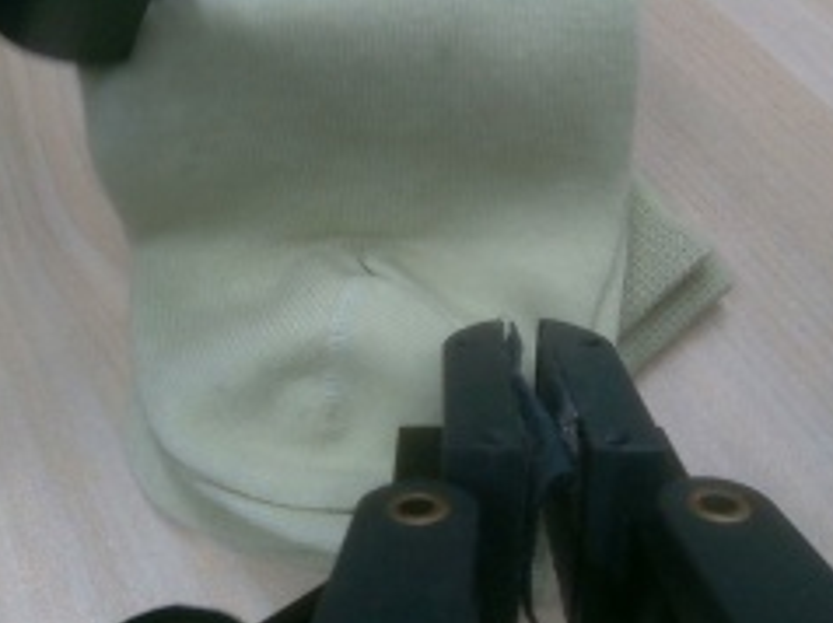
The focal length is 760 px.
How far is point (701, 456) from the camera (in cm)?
12.1
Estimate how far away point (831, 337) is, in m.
0.127
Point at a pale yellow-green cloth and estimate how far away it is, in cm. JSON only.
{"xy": [362, 120], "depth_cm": 11.2}
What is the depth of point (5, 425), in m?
0.138
